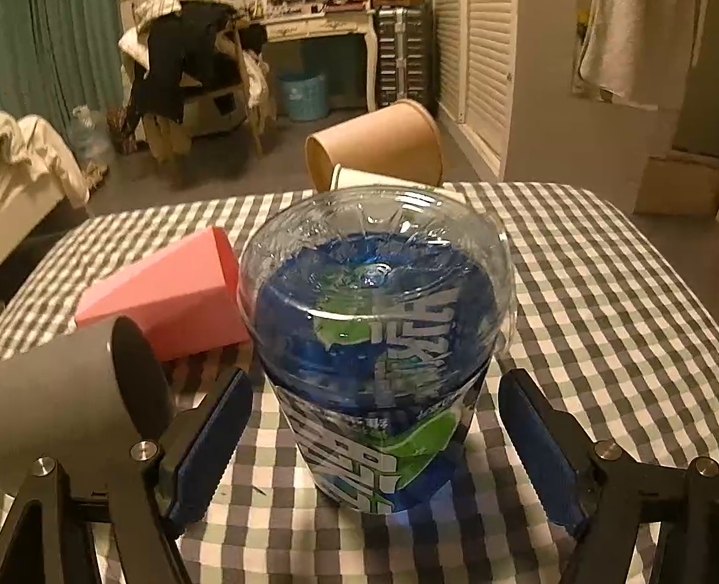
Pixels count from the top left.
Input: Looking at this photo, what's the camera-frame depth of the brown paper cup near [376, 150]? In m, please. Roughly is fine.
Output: The camera is 0.26 metres from the brown paper cup near [376, 150].
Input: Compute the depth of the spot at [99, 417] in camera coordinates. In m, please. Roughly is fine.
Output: Around 0.11 metres.
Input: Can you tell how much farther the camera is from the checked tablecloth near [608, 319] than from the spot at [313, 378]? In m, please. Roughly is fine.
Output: Estimated 0.13 metres.
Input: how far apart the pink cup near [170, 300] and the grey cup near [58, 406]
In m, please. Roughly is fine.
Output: About 0.08 metres, straight-line.
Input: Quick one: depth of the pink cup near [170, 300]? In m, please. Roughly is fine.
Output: Around 0.17 metres.
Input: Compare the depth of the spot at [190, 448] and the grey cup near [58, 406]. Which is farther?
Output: Farther: the grey cup near [58, 406]
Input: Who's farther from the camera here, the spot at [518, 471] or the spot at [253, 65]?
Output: The spot at [253, 65] is more distant.
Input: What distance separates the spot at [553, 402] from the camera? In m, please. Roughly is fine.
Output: I'd say 0.17 metres.
